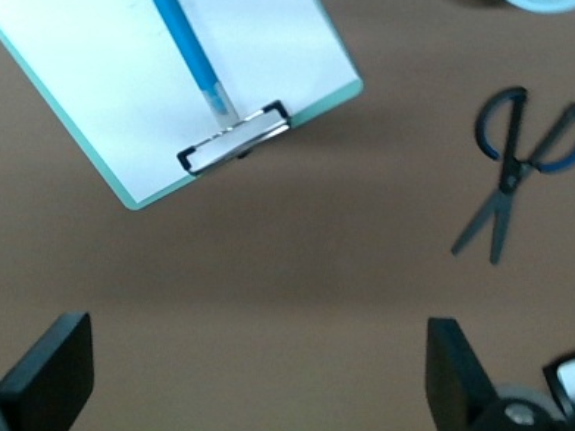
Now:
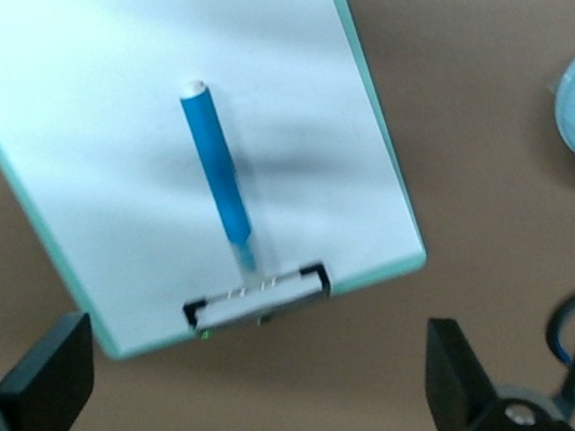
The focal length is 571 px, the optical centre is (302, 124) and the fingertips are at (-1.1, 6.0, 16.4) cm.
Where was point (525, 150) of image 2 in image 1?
out of view
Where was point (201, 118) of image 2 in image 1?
out of view
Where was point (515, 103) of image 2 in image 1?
out of view
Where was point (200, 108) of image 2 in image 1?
out of view
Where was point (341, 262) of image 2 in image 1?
[295, 97]
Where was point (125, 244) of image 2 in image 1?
[123, 111]
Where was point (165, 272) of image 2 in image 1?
[158, 130]
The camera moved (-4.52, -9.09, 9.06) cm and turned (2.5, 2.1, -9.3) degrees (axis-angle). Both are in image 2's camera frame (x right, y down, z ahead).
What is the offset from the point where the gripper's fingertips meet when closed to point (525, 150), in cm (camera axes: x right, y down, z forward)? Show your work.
In image 1: out of view, so can't triangulate
Depth ≈ 34.1 cm
Right of the camera = (x - centre x) × depth / focal length = (525 - 302) × 34.1 / 571 = 13.3 cm
Down from the camera = (y - centre y) × depth / focal length = (150 - 124) × 34.1 / 571 = 1.6 cm
From the fingertips = (right, down, depth) - fingertips = (13.3, 1.6, 34.1) - (-1.1, 6.0, 16.4) = (14.4, -4.4, 17.7) cm
Between the fingers? no
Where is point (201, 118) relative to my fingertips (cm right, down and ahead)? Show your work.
In image 1: out of view, so can't triangulate
Depth ≈ 31.6 cm
Right of the camera = (x - centre x) × depth / focal length = (201 - 302) × 31.6 / 571 = -5.6 cm
Down from the camera = (y - centre y) × depth / focal length = (118 - 124) × 31.6 / 571 = -0.3 cm
From the fingertips = (right, down, depth) - fingertips = (-5.6, -0.3, 31.6) - (-1.1, 6.0, 16.4) = (-4.5, -6.3, 15.2) cm
Between the fingers? no
